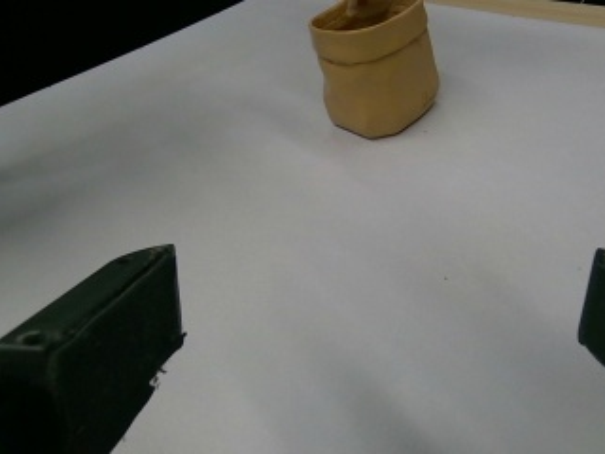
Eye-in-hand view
Seen from the camera, the pouch at pixel 375,65 lies at a depth of 25.0 centimeters.
The range from the camera to the spot at 278,207 is 26.5 centimeters.
By my estimate, the spot at 477,142 is 26.0 centimeters from the camera.
As the crow flies, the pouch at pixel 375,65 to the spot at 250,292 is 15.5 centimeters.
In camera coordinates, the spot at 152,258 has a depth of 8.2 centimeters.
The photo places the spot at 271,163 at a depth of 30.1 centimeters.
The distance from the camera to the spot at 186,401 comes out to 18.8 centimeters.
